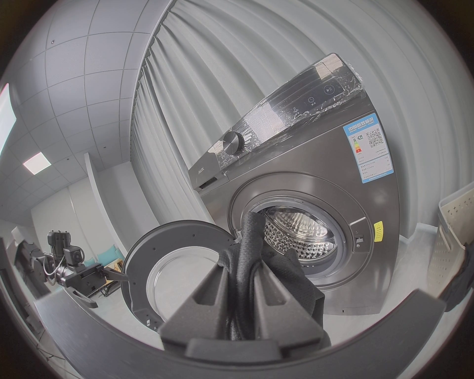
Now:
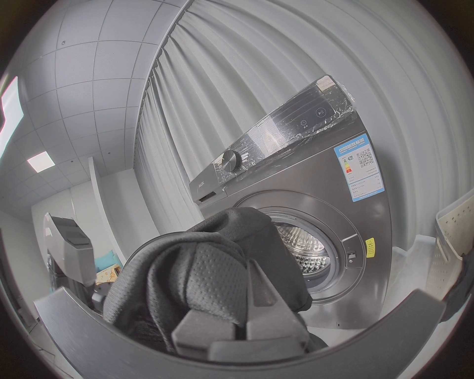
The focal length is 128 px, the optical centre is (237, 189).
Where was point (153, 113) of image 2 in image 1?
[147, 103]
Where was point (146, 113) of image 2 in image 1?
[141, 104]
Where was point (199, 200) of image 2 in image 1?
[199, 187]
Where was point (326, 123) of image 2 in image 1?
[335, 100]
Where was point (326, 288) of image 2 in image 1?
[332, 273]
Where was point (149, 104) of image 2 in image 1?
[143, 95]
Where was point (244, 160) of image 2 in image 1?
[247, 141]
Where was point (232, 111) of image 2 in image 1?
[230, 95]
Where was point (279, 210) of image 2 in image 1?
[284, 193]
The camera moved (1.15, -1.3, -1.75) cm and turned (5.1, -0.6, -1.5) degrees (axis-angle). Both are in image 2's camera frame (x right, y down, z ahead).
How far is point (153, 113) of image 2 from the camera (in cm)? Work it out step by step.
In image 1: (147, 103)
Lens distortion: too large to triangulate
Depth by eye ≈ 151.5 cm
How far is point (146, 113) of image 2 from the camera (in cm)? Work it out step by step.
In image 1: (141, 104)
Lens distortion: too large to triangulate
Depth by eye ≈ 170.5 cm
